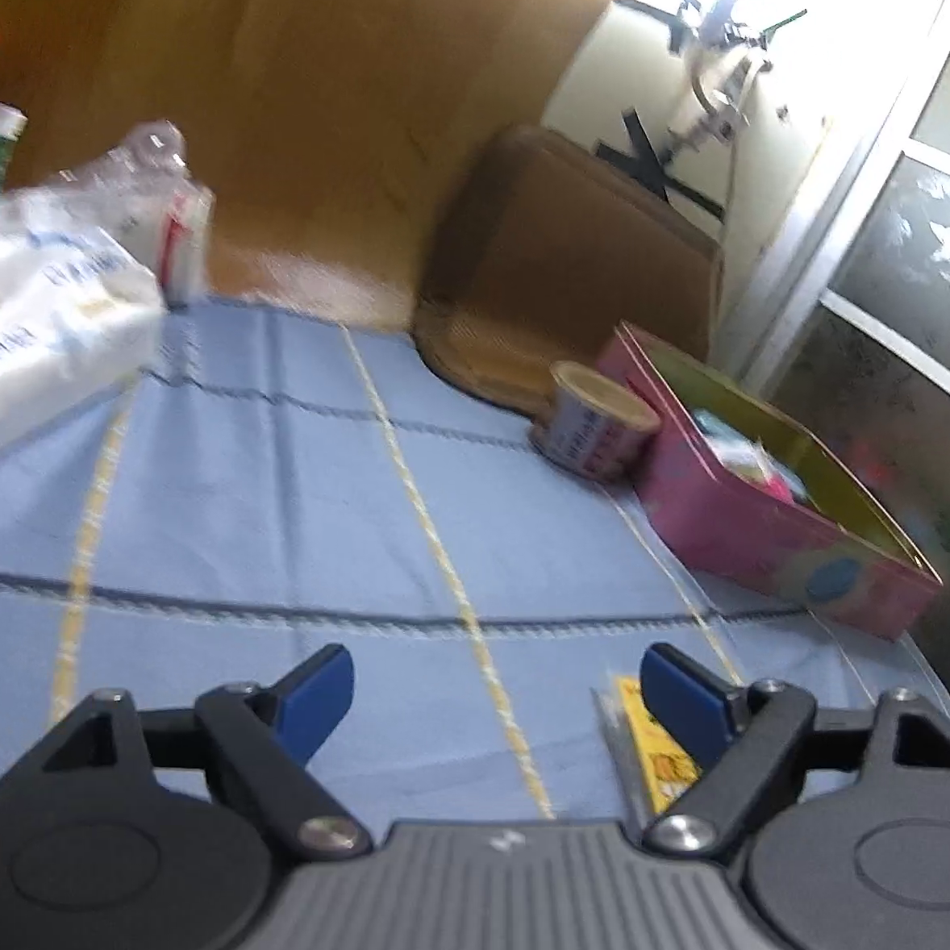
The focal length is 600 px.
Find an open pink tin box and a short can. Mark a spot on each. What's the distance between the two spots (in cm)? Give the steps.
Open pink tin box: at (773, 510), depth ≈ 36.0 cm
Short can: at (596, 420), depth ≈ 40.6 cm
Gap across the image ≈ 12.6 cm
Depth gap = 40.6 - 36.0 = 4.6 cm
Total distance = √(gap across the image² + depth gap²) = √(12.6² + 4.6²) = 13.4 cm
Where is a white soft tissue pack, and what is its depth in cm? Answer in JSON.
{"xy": [9, 339], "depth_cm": 17.4}
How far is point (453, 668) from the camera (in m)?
0.227
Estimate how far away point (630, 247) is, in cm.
59.7
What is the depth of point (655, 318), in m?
0.656
